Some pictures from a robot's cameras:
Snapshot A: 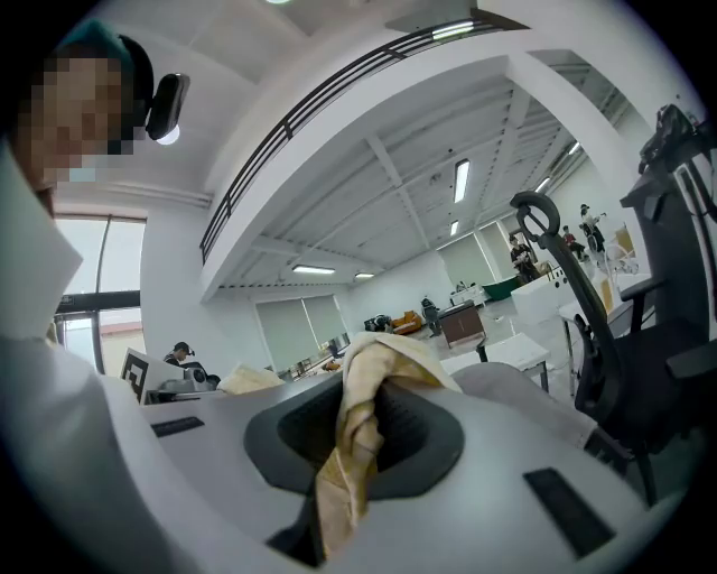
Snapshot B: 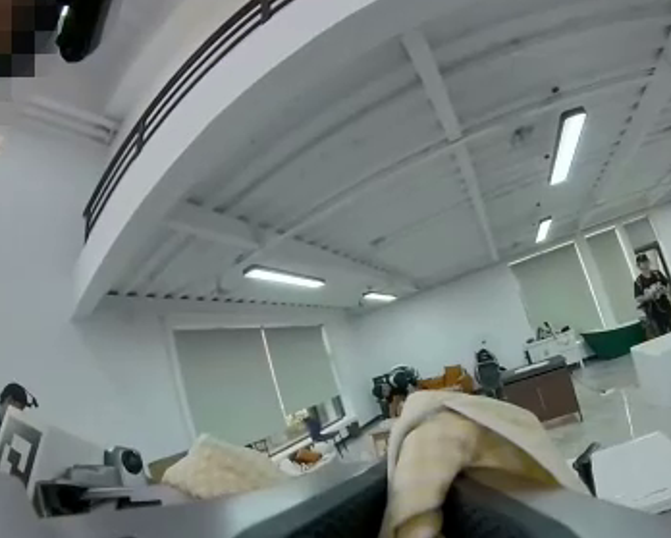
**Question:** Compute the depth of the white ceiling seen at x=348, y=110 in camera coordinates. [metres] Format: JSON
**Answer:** {"value_m": 1.85}

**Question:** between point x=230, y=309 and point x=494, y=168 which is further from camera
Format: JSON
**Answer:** {"value": "point x=230, y=309"}

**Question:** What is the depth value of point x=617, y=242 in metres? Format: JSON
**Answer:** {"value_m": 3.77}

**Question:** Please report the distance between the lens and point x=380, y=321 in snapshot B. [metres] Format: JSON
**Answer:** {"value_m": 5.58}

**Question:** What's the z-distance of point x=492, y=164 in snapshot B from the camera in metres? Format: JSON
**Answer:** {"value_m": 2.63}

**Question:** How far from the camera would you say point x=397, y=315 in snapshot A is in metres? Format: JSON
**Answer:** {"value_m": 5.76}

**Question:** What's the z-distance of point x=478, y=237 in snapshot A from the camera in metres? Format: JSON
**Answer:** {"value_m": 4.79}

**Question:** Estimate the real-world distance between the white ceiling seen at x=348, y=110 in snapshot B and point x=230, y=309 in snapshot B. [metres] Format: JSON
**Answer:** {"value_m": 3.69}

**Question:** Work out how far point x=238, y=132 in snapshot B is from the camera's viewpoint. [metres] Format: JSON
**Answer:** {"value_m": 1.52}

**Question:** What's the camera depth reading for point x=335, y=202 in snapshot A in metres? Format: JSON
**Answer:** {"value_m": 2.21}

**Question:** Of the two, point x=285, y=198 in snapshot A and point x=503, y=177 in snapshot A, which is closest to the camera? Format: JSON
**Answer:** {"value": "point x=285, y=198 in snapshot A"}

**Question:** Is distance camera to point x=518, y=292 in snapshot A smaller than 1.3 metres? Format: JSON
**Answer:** {"value": false}

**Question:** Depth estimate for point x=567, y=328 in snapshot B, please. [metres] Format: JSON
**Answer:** {"value_m": 3.94}

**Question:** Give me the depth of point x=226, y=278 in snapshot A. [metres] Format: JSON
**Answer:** {"value_m": 2.86}

